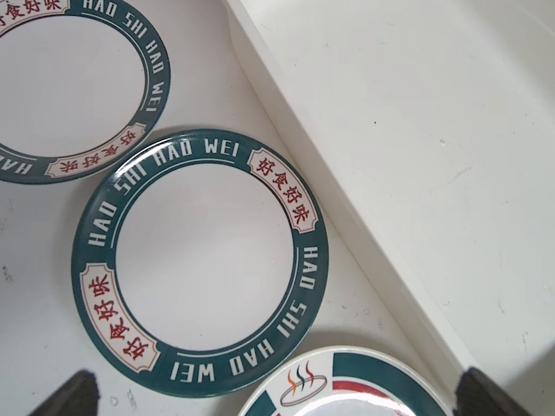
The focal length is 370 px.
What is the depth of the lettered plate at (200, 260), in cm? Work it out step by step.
Physical size ≈ 17.7 cm
Edges: (127, 159), (273, 369)
Apparent size = √((273 − 127)² + (369 − 159)²) = 256 px
Distance = focal length × physical size ÷ apparent size = 370 × 17.7 ÷ 256 = 25.6 cm
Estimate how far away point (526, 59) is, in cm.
39.8
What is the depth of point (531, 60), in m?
0.395
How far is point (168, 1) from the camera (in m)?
0.365
